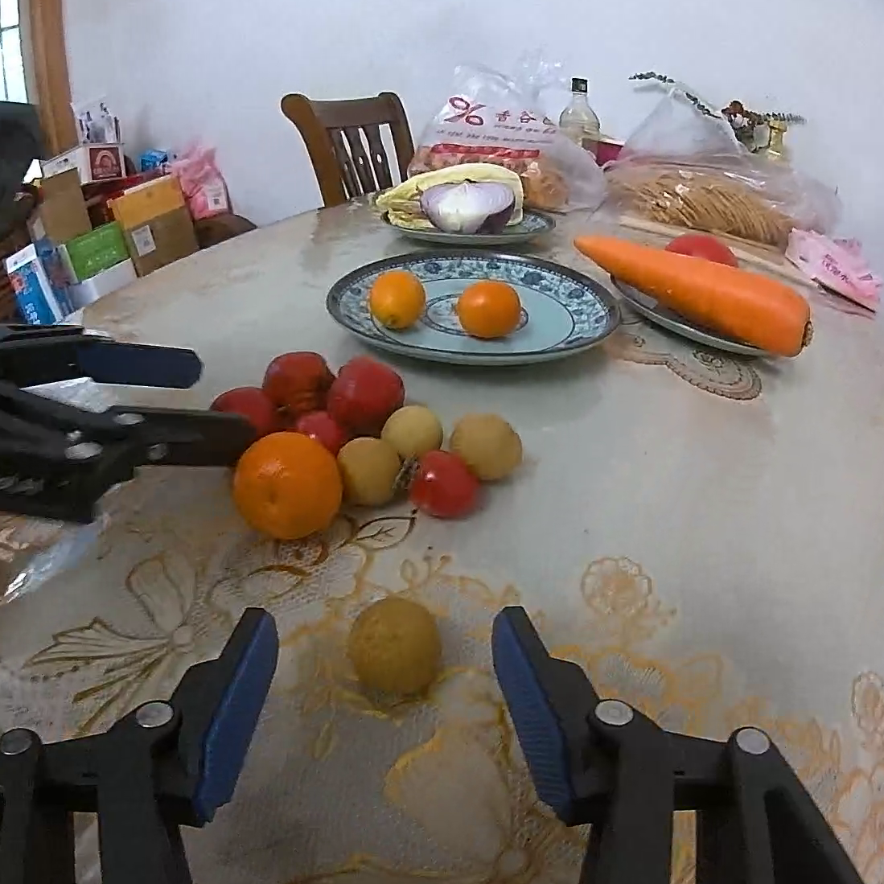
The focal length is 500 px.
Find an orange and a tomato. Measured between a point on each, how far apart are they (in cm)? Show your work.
Orange: pixel (285, 478), depth ≈ 14.9 cm
Tomato: pixel (446, 489), depth ≈ 16.3 cm
Difference in the image plane ≈ 5.1 cm
Depth difference = 16.3 - 14.9 = 1.4 cm
Distance = √(difference in the image plane² + depth difference²) = √(5.1² + 1.4²) = 5.3 cm
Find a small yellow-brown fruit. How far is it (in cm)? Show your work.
Location: (392, 648)
Edges: (348, 640), (440, 650)
Size in pixels = √((440 - 348)² + (650 - 640)²) = 93 px
Actual size ≈ 2.3 cm
Depth = focal length × actual size / size in pixels = 500 × 2.3 / 93 = 12.4 cm
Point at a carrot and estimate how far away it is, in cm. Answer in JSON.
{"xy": [750, 307], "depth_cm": 21.5}
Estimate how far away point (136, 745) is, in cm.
6.4
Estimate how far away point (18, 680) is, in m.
0.127
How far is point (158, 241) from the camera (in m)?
1.512
